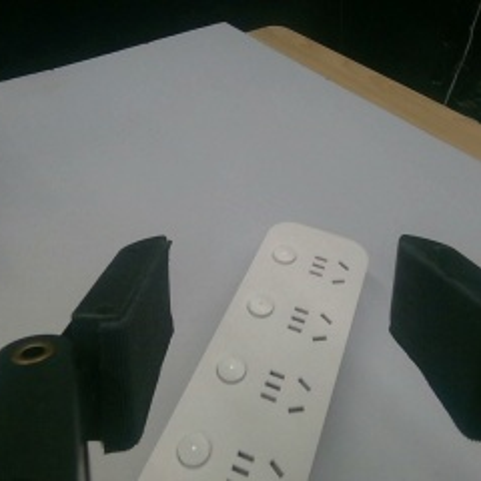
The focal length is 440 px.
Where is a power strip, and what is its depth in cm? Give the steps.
Position in the image: (241, 433)
Endpoints: (210, 342), (327, 403)
Span in the image = √((327 − 210)² + (403 − 342)²) = 132 px
True span ≈ 6.6 cm
Distance from the camera = focal length × true span / span in the image = 440 × 6.6 / 132 = 22.0 cm
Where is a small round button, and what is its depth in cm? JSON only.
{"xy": [195, 445], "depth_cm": 19.5}
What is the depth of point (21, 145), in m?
0.40
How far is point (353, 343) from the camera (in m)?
0.27
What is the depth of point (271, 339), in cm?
23.4
